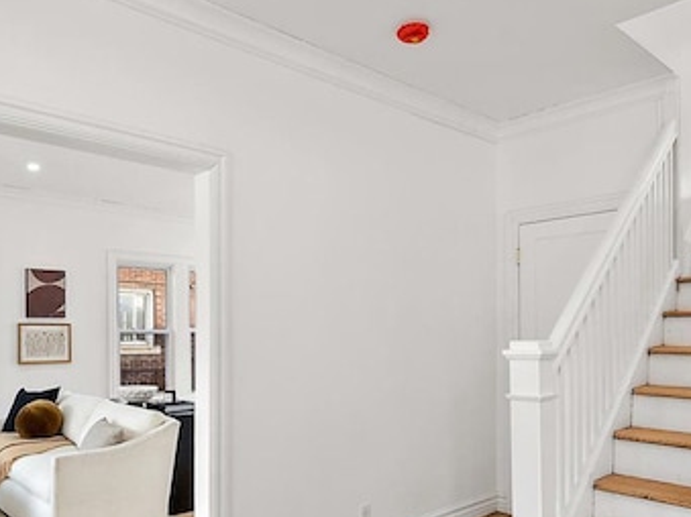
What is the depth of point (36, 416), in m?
4.680
